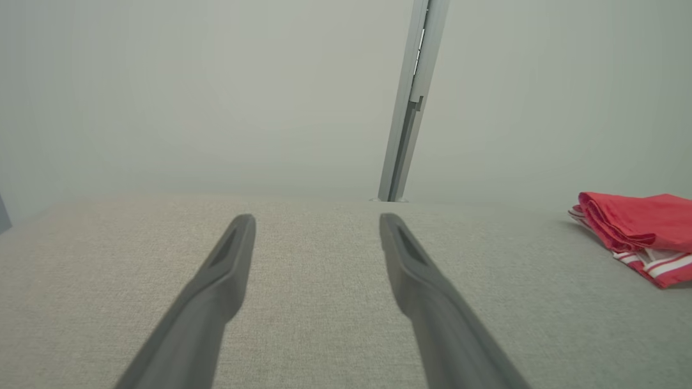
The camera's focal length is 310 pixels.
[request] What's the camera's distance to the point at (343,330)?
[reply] It's roughly 252 mm from the lens.
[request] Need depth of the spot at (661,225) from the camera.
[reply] 418 mm or so.
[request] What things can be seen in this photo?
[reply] Two gripper fingers, a folded red cloth with white stripes, a pale textured surface, a light wall and a metal post or rail.
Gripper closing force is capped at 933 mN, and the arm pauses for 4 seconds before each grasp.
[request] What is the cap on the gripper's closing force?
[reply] 933 mN
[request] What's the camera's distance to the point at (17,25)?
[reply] 516 mm.
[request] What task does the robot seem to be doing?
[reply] It seems to be getting ready to handle a piece of folded cloth, though the gripper isn't holding anything yet.
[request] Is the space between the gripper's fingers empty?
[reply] Yes, nothing is held between the fingers.
